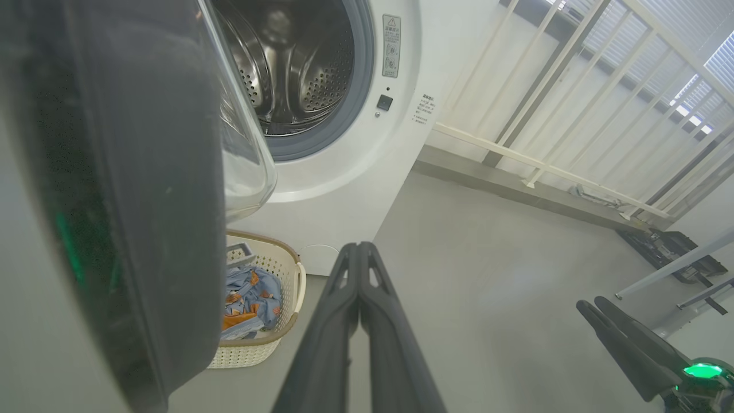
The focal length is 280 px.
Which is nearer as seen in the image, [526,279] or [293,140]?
[293,140]

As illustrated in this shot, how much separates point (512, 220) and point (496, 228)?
0.584 feet

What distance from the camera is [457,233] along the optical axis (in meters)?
1.085

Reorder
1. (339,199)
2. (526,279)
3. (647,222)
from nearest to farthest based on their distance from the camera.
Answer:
1. (339,199)
2. (526,279)
3. (647,222)

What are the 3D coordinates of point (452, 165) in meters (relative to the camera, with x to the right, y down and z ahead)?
(0.447, -0.188, 1.472)

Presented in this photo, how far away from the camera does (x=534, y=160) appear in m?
1.532

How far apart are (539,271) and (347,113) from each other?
1.040m

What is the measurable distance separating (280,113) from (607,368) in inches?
44.38

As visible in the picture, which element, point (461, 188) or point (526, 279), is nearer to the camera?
point (526, 279)

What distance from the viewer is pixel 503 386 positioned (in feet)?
2.107

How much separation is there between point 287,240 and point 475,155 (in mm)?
1352

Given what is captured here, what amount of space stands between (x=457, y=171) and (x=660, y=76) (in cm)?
99.4

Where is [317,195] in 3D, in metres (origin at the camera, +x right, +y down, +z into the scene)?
(-0.088, -0.010, 0.520)

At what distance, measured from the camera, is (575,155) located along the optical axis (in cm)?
149.9

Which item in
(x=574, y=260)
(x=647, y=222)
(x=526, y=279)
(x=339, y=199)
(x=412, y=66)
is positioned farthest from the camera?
(x=647, y=222)

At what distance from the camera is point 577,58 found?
1215 mm

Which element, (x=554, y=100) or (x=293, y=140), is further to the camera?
(x=554, y=100)

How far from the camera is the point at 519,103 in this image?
1.392 meters

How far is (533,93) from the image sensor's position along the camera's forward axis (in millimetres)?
1344

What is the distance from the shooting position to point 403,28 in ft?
1.244

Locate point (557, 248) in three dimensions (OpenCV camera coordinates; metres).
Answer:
(0.883, 0.215, 1.295)

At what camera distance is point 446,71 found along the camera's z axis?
41.1cm

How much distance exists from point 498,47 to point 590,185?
100.8cm
